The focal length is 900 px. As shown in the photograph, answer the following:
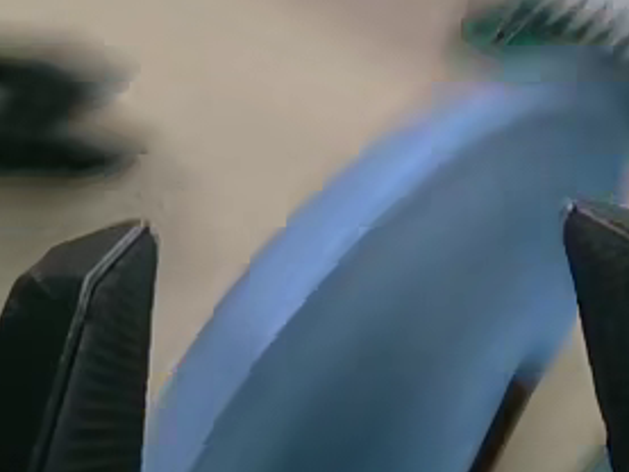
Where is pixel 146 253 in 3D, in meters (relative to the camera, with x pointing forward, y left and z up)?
(0.095, 0.018, -0.002)

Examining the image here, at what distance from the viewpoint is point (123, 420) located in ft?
0.271

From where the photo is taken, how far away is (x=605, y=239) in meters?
0.094

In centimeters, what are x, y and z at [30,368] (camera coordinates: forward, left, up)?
(6.9, 2.2, -1.0)

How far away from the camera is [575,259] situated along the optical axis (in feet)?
0.337

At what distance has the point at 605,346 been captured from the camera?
0.095 m

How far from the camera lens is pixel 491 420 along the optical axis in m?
0.296

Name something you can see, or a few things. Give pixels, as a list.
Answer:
- blue plate [403, 307]

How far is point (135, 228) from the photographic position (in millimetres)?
94

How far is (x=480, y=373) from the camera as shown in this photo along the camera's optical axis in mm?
269

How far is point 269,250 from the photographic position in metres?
0.156
